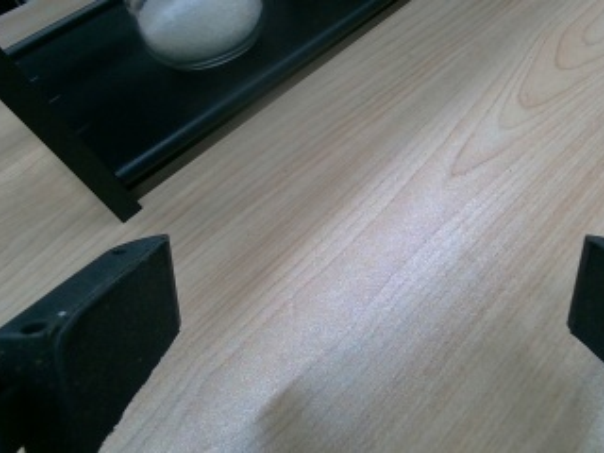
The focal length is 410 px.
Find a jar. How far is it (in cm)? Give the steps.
Position in the image: (199, 33)
Edge pixels: (142, 34), (257, 34)
Apparent size = 257 - 142 = 115 px
Real size ≈ 5.6 cm
Distance = focal length · real size / apparent size = 410 · 5.6 / 115 = 20.0 cm
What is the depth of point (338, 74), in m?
0.20
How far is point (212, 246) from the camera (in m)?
0.15
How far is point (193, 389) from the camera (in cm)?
12.0
